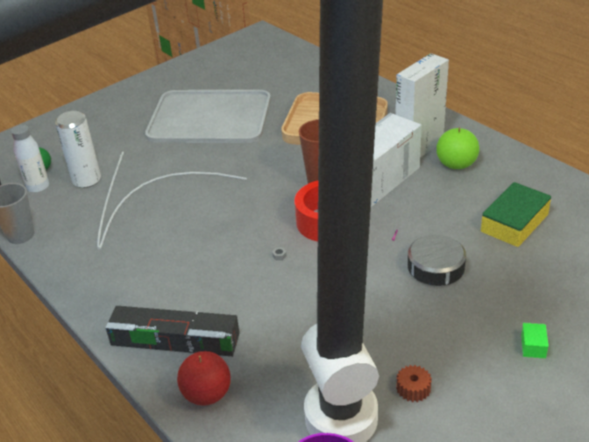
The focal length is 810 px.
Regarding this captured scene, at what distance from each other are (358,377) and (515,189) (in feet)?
1.731

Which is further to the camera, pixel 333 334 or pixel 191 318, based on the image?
pixel 191 318

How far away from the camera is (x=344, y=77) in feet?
2.293

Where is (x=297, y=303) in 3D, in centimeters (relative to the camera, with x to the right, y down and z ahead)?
(0.4, 12.2, 119.4)

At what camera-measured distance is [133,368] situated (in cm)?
111.5

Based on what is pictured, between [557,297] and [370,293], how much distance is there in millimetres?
266

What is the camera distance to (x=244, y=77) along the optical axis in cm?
173.1

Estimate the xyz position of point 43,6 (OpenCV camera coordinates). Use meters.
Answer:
(-0.181, -0.155, 0.581)

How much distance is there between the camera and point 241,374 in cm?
109.6

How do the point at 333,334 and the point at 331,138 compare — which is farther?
the point at 333,334

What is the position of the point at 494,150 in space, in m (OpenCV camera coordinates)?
(0.358, -0.126, 1.466)

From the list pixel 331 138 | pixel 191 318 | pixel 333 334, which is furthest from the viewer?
pixel 191 318

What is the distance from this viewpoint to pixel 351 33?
0.673m

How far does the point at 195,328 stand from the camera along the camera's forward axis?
1.115 m

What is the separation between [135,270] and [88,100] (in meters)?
0.570

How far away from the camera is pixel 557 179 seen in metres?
1.389

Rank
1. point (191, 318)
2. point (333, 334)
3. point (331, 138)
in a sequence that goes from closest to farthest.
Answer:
point (331, 138), point (333, 334), point (191, 318)

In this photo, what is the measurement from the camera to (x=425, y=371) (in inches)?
41.56

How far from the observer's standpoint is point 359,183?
0.771 metres

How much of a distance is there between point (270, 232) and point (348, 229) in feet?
1.742

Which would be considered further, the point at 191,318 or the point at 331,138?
the point at 191,318

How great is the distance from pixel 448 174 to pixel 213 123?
0.473 m

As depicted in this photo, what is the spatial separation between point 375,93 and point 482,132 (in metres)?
0.836
